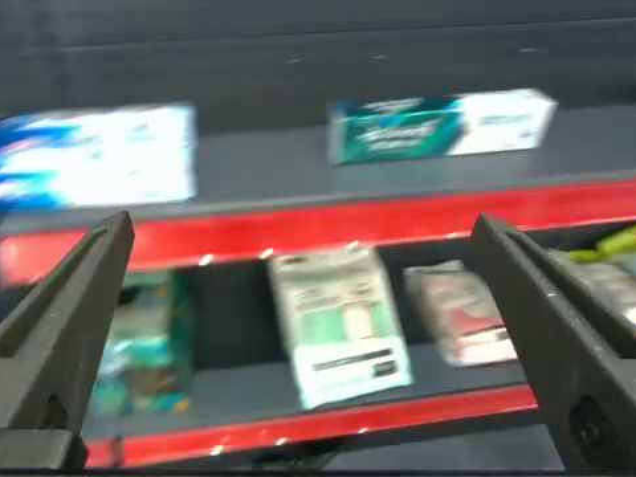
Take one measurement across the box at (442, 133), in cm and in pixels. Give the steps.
Real span ~ 5.6 cm
Edges: (440, 96), (444, 156)
Span in the image = sqrt((444 - 440)**2 + (156 - 96)**2) = 60 px
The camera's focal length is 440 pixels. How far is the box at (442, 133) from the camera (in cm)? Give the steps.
Distance from the camera = focal length * real span / span in the image = 440 * 5.6 / 60 = 41.1 cm
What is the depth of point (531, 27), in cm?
61.6
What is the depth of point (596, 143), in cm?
43.5
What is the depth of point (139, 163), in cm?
36.5
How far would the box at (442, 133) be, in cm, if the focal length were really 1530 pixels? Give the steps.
Distance from the camera = focal length * real span / span in the image = 1530 * 5.6 / 60 = 142.8 cm
